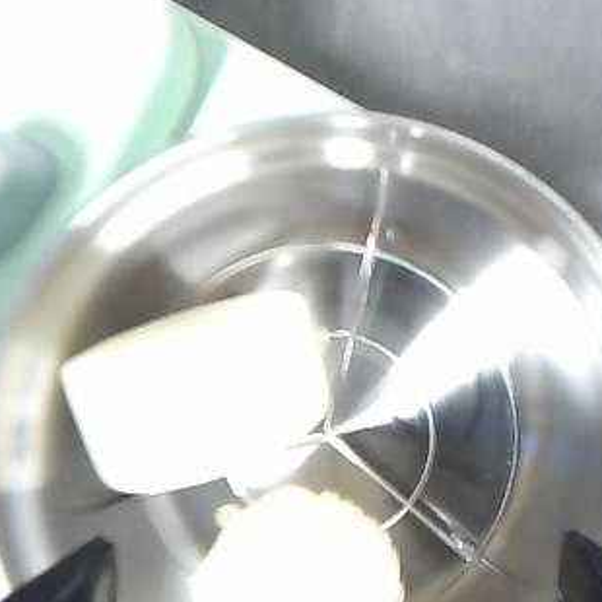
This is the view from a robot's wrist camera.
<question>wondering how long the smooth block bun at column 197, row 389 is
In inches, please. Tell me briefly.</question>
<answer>About 2.5in, I think.</answer>
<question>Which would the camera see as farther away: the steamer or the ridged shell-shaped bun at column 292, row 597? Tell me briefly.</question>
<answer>It's the ridged shell-shaped bun.</answer>
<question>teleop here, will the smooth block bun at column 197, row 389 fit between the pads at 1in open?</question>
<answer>No</answer>
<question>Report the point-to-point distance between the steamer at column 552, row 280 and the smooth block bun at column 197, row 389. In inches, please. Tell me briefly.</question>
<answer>It comes to 3.2in.</answer>
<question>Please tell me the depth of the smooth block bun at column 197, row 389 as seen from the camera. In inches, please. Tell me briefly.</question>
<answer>Looks like 7.8in.</answer>
